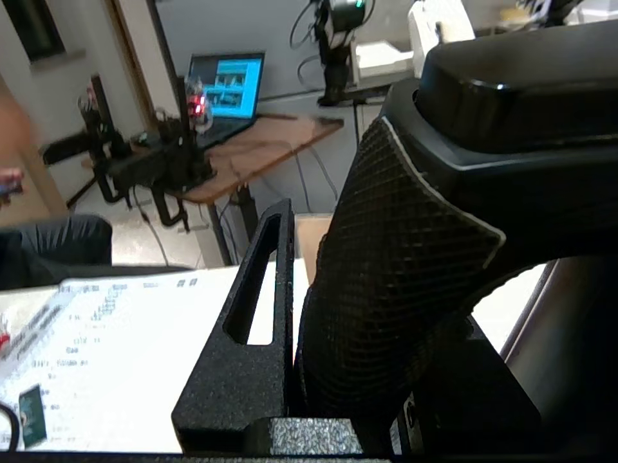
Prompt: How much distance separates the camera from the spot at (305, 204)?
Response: Its depth is about 1793 millimetres.

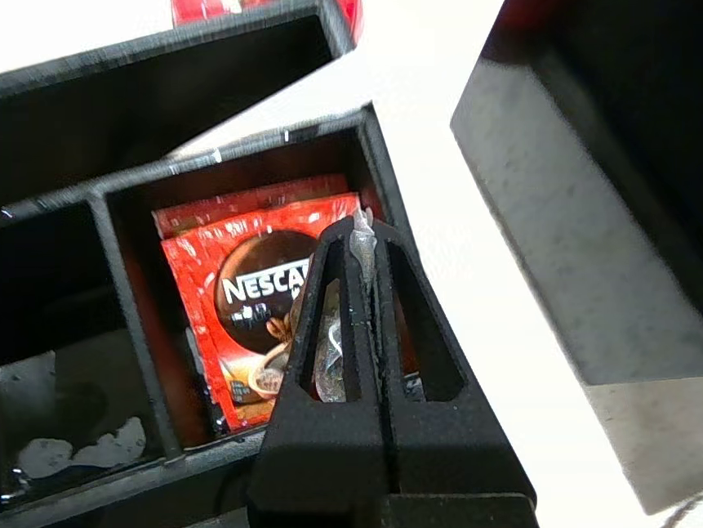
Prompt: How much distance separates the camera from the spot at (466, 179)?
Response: Its depth is about 237 millimetres.

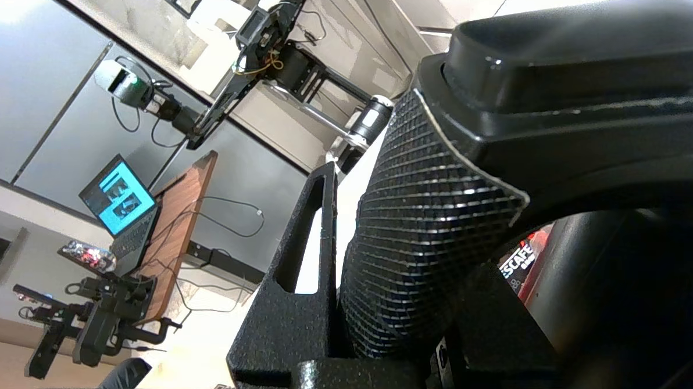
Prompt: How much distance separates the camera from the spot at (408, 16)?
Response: Its depth is about 1267 millimetres.

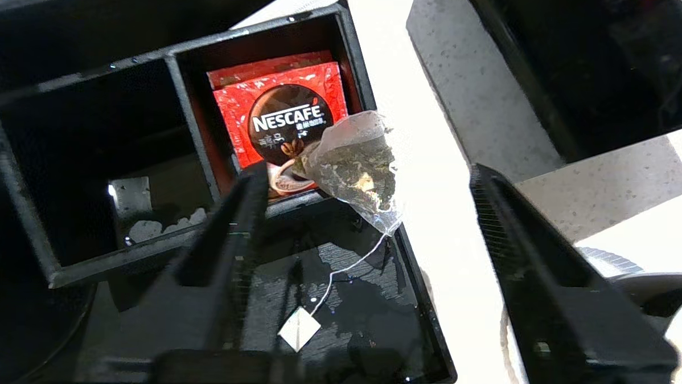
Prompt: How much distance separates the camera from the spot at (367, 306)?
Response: Its depth is about 223 millimetres.

